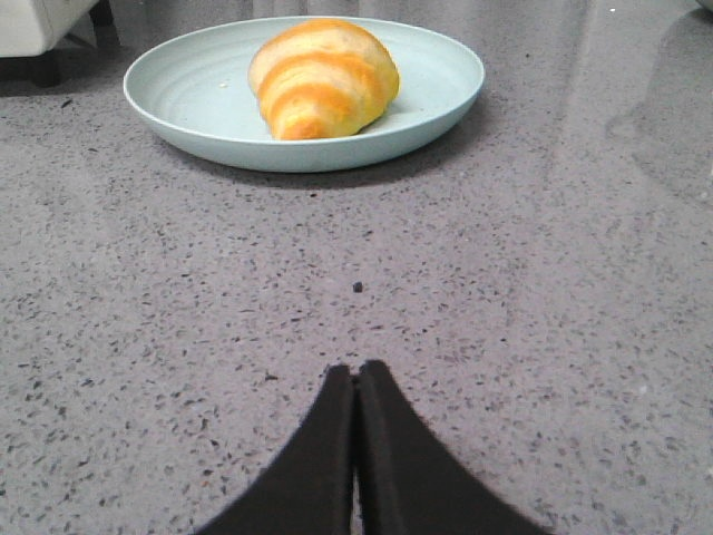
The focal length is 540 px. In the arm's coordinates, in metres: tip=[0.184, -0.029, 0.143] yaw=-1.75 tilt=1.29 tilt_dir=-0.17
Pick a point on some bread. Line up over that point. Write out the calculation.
Bread: pixel (324, 77)
Spot straight below the gripper: (370, 496)
Error right in the picture ~ -0.014 m
Error up in the picture ~ 0.201 m
Picture right, in the arm's axes = (cos(yaw), sin(yaw)) = (cos(-1.75), sin(-1.75)) = (-0.178, -0.984)
Picture up, in the arm's axes = (-sin(yaw), cos(yaw)) = (0.984, -0.178)
Move = error right * picture right + error up * picture up = -0.014 * (-0.178, -0.984) + 0.201 * (0.984, -0.178) = (0.200, -0.022) m
Target = tip + move = (0.184, -0.029) + (0.200, -0.022) = (0.384, -0.051) m
Distance to move = sqrt(0.200**2 + (-0.022)**2) = 0.201 m
Lined up before the move (within 0.02 m)? 0.201 >= 0.02, so no
